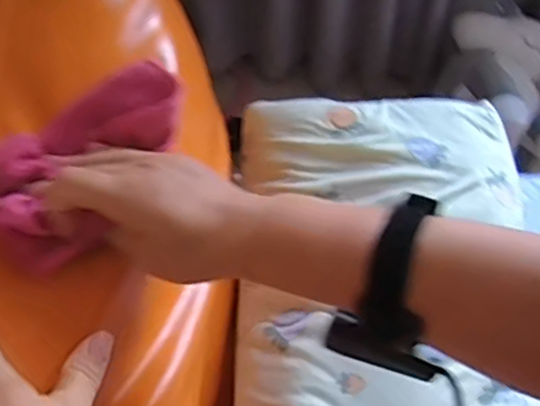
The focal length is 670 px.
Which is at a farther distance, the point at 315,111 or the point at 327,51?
the point at 327,51

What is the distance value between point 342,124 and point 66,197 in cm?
34.4

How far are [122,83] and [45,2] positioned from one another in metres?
0.092

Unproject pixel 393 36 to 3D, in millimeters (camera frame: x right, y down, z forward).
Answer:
(329, -443, 1750)

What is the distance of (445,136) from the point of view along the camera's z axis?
65.2cm

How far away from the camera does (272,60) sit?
1.821m

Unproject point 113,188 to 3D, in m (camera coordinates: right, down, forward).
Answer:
(-0.089, -0.008, 0.375)

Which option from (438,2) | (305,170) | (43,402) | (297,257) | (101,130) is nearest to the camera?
(43,402)

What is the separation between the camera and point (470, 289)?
340mm

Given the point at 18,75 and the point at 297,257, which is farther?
the point at 18,75

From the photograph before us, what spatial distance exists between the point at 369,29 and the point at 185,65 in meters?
1.247

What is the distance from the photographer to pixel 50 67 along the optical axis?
18.20 inches

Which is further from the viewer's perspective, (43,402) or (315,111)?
(315,111)

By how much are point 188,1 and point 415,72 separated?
0.654 metres

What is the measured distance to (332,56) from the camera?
1.809m

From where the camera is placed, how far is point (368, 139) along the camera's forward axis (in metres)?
0.648

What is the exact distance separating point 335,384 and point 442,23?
135.6 centimetres

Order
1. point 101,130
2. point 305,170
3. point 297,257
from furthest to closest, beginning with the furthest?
point 305,170, point 101,130, point 297,257

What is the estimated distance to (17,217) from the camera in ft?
1.238

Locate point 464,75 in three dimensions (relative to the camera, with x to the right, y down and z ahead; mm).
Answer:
(430, -282, 1464)

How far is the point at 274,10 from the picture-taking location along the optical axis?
170.0 centimetres

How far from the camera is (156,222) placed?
1.227 feet

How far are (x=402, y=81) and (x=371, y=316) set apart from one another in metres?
1.563
